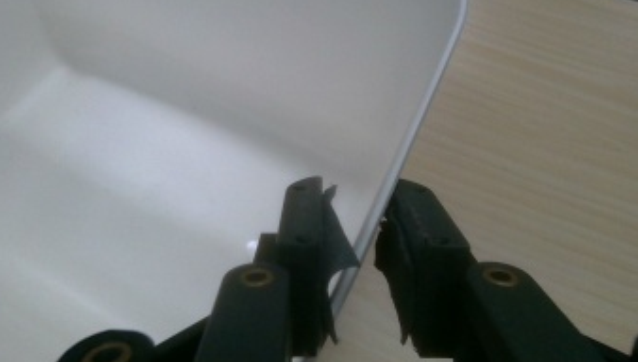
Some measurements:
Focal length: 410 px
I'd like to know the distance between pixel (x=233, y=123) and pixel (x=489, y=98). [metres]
around 0.191 metres
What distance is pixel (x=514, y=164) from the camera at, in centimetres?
around 28.3 centimetres
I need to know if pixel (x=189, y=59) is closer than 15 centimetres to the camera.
no
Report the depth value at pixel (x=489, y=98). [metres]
around 0.309 metres
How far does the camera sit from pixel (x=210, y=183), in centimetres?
around 25.7 centimetres
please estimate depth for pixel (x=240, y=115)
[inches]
around 10.5 inches
